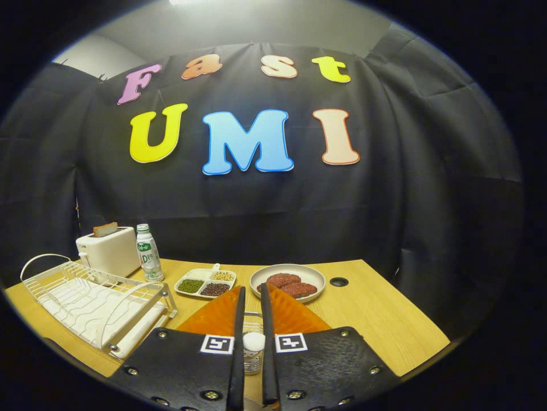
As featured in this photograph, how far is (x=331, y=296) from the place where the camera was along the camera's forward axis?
1.280ft

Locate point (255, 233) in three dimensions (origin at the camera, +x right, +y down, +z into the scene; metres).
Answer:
(-0.066, 0.121, 0.690)

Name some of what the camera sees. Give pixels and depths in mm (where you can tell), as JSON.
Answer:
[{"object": "basket", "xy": [253, 357]}, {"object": "toaster", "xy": [109, 252], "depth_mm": 350}, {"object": "wooden table", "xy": [387, 319], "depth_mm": 260}, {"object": "orange plate", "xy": [296, 317], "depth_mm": 89}, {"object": "bottle", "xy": [149, 252], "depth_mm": 412}, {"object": "white dish rack", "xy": [97, 302]}]

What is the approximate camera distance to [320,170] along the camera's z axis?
699 millimetres

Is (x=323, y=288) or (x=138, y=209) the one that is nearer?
(x=323, y=288)

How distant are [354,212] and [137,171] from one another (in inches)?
36.94

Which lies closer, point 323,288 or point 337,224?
point 323,288

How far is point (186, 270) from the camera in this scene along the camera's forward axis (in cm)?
52.4

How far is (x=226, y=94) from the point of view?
0.66 meters

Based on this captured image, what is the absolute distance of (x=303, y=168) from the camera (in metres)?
0.69

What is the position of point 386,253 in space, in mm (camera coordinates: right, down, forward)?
(518, 240, 708)

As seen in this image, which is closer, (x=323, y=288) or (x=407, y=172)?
(x=323, y=288)

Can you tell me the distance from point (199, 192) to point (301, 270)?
48.4 cm

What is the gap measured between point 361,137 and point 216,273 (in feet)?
2.70

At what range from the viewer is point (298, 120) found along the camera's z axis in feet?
2.25

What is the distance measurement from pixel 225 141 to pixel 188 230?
0.43 m

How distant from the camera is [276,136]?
26.83 inches

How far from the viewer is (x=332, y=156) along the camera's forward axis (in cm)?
69.7
